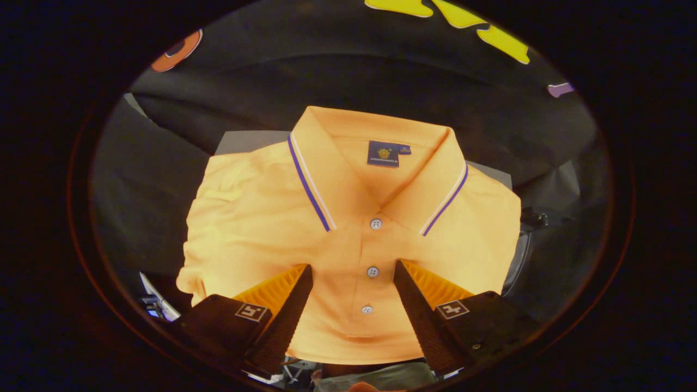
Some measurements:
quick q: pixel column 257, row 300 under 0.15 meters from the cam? yes
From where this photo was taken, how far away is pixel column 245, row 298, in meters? 0.076 meters
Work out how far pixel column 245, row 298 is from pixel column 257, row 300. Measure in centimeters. 0.9 centimeters
